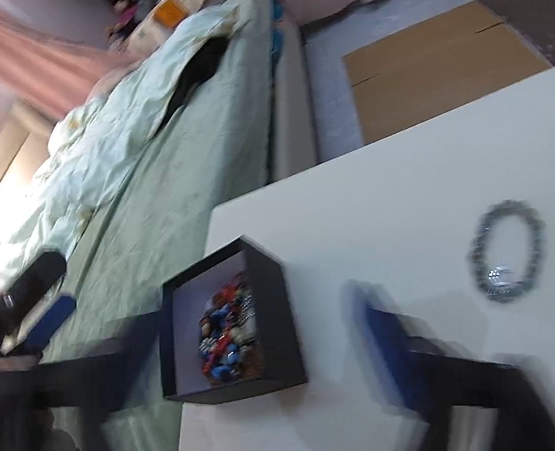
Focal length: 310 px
Need depth of the box at (289, 338) from the camera. Report lengths in centimetres. Return JSON.
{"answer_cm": 22.9}

Distance of the point at (387, 80) from camera < 200 cm? Return JSON.
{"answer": true}

Which is nearer in depth, the point at (504, 290) or the point at (120, 162)? Return JSON.
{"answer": "point at (504, 290)"}

